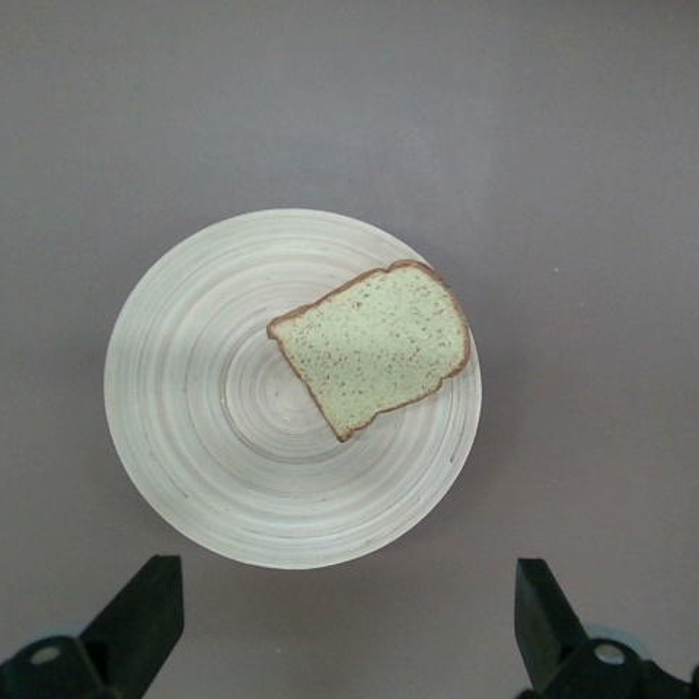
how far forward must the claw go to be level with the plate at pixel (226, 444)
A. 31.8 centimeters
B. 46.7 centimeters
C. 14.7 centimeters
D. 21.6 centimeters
A
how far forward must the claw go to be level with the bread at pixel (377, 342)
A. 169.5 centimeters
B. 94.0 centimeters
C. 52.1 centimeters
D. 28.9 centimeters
D
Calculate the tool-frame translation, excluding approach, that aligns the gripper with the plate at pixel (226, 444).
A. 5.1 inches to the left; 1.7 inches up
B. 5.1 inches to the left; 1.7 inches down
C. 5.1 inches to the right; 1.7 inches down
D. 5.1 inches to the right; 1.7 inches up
B
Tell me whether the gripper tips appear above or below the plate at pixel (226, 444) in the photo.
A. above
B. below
B
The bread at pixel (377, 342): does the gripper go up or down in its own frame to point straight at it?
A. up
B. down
A
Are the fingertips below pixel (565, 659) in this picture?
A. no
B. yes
A
